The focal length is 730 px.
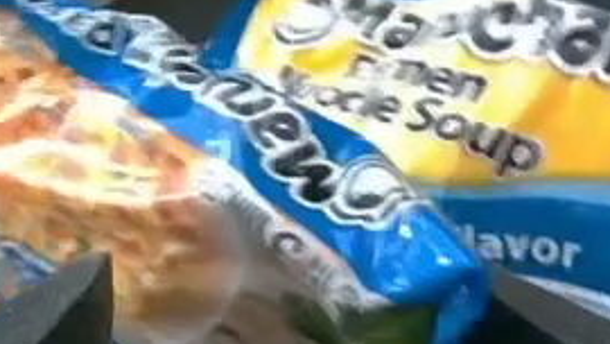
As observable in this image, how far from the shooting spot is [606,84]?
0.449ft

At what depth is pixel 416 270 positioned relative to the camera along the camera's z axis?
85mm

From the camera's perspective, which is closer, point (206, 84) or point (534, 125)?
point (206, 84)

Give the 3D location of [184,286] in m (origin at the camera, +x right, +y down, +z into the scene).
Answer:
(-0.017, 0.016, 0.099)

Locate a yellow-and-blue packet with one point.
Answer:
[387,173]

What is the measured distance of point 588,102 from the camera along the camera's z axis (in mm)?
137

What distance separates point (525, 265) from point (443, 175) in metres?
0.021

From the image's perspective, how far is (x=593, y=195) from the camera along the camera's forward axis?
0.133m

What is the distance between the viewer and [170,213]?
0.319 feet

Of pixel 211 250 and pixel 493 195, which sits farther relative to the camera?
pixel 493 195

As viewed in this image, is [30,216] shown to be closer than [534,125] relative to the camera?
Yes

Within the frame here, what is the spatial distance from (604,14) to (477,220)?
45 millimetres

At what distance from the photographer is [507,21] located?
155mm

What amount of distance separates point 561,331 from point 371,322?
0.020 meters

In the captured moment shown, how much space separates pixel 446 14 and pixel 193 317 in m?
0.096

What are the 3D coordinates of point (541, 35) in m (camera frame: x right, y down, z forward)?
(0.045, -0.027, 0.148)

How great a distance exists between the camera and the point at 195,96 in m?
0.106

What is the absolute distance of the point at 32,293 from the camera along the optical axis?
0.285 ft
